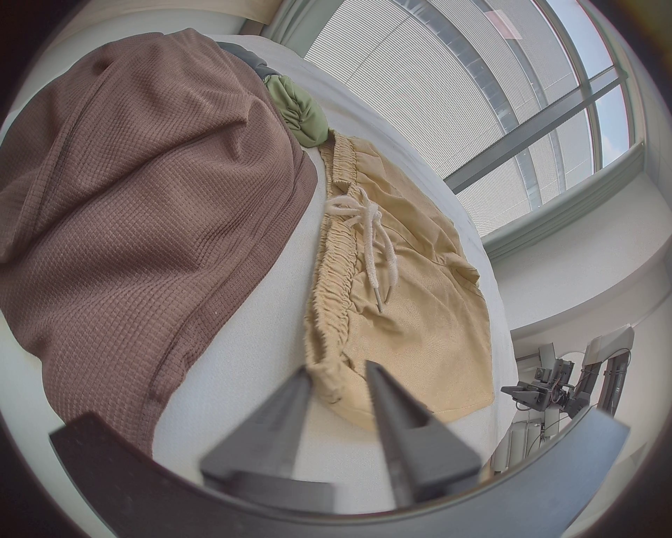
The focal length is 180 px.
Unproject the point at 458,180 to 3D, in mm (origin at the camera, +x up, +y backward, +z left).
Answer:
(681, -1151, -951)

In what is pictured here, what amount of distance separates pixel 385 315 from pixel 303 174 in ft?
0.51

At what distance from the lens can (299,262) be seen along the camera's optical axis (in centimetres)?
14.0

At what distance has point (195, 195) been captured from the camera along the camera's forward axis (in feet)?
0.26

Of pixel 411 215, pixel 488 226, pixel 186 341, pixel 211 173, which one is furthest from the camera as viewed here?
pixel 488 226

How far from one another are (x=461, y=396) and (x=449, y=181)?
1542mm

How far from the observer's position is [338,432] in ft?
0.33

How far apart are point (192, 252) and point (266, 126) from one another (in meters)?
0.11

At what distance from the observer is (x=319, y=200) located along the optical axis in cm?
18.2

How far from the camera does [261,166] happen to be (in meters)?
0.11

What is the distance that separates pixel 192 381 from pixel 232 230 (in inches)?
3.45

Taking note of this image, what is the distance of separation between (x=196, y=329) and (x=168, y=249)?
4.1 centimetres

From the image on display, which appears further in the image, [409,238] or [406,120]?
[406,120]

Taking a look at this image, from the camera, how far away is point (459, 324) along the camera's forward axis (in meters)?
0.24

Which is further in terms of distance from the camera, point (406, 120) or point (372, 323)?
point (406, 120)

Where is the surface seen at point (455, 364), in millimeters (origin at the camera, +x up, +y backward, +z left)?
(-129, -199, -162)

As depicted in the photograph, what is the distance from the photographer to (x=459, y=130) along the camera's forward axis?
0.91 meters

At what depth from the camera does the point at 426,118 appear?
0.90 meters

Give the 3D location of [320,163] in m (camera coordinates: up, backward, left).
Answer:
(0.136, -0.214, 0.020)

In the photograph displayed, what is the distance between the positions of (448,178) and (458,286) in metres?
1.39

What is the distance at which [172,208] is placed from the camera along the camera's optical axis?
2.78 inches

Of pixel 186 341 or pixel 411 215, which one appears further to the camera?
pixel 411 215

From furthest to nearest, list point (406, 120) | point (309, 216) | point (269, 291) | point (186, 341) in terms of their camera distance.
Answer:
point (406, 120), point (309, 216), point (269, 291), point (186, 341)
